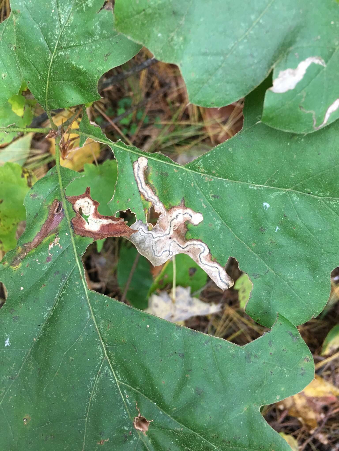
Question: What would you say the width of the brown twig at (126, 74) is in cm?
Answer: 0.4 cm

Question: camera to the brown twig at (126, 74) distance pls
Options: 23.5 cm | 13.1 cm | 42.2 cm
Answer: 23.5 cm

